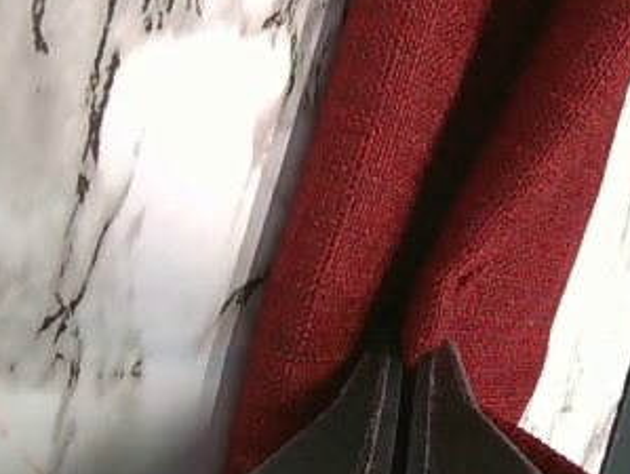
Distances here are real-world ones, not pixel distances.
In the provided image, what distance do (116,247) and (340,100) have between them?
3.9 cm

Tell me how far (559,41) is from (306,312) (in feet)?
0.198

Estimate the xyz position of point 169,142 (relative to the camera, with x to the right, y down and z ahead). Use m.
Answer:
(-0.017, -0.012, 0.106)

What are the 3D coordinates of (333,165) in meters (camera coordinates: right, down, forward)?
(0.003, -0.010, 0.121)

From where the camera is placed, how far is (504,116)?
0.134 metres

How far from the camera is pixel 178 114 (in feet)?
0.348

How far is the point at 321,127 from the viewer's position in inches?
4.82

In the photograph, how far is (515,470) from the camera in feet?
0.273

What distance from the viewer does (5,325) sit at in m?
0.094

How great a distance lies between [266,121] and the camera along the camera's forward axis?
0.389 ft

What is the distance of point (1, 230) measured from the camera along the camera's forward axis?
91 mm

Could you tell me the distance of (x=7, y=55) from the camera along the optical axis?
0.087 meters

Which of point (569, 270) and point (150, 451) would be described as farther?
point (569, 270)

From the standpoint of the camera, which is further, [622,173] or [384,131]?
[622,173]

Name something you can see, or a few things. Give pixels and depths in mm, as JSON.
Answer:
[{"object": "napkin", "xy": [489, 55], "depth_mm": 141}]

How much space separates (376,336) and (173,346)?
3.6 centimetres

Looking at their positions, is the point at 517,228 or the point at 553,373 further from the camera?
the point at 553,373
